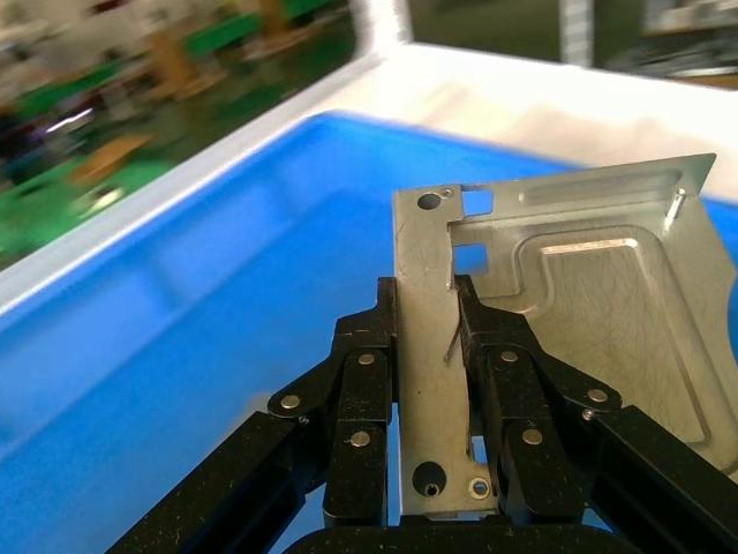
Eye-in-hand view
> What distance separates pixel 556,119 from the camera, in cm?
Around 55.7 centimetres.
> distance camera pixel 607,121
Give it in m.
Around 0.538 metres.
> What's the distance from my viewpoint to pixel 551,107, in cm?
Around 57.8 centimetres.
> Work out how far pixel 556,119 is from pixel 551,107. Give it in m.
Around 0.029 metres.
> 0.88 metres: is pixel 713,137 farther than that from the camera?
No.
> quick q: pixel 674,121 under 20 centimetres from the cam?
No.
